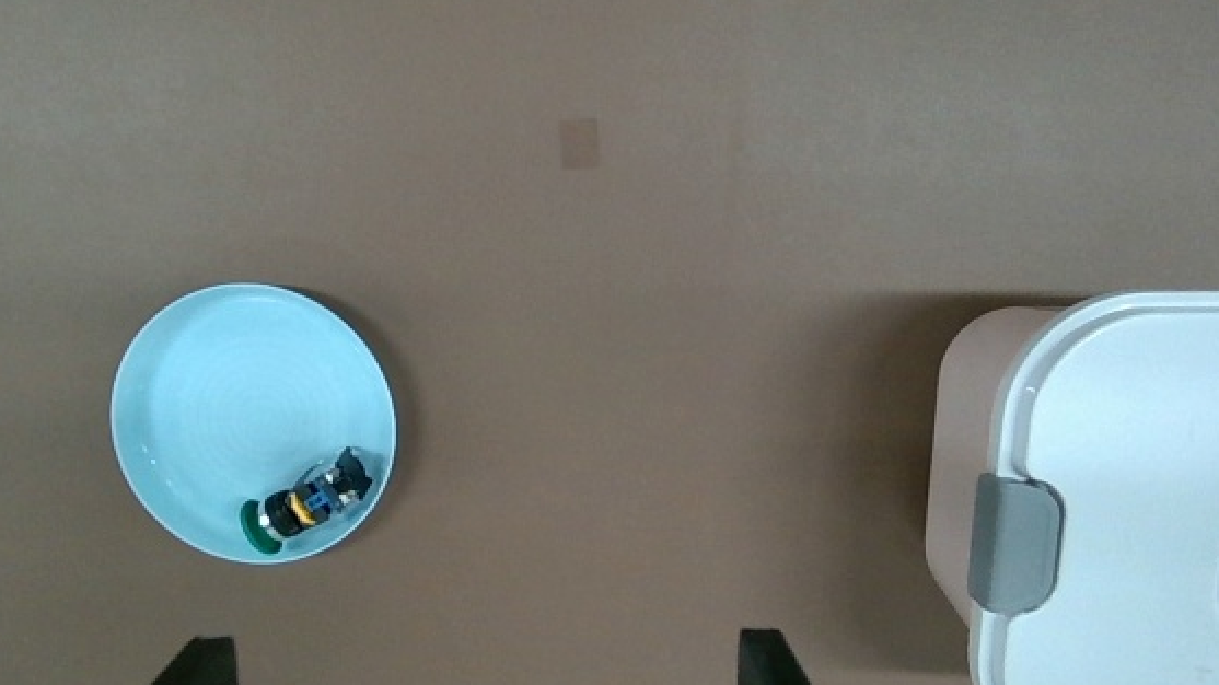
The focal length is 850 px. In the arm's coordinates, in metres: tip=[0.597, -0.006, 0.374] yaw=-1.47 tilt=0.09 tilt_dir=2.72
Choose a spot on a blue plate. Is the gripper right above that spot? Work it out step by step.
Blue plate: at (226, 408)
Going straight down, the gripper lands at: (558, 327)
Offset right in the image: about -0.219 m
Offset up in the image: about -0.051 m
Image right, in the arm's axes = (cos(yaw), sin(yaw)) = (cos(-1.47), sin(-1.47)) = (0.101, -0.995)
Image up, in the arm's axes = (-sin(yaw), cos(yaw)) = (0.995, 0.101)
Move = offset right * image right + offset up * image up = -0.219 * (0.101, -0.995) + (-0.051) * (0.995, 0.101) = (-0.073, 0.213) m
New position = tip + move = (0.597, -0.006) + (-0.073, 0.213) = (0.524, 0.207) m
Distance to move = sqrt((-0.073)^2 + 0.213^2) = 0.225 m
Lined up (within 0.02 m)? 0.225 >= 0.02, so no
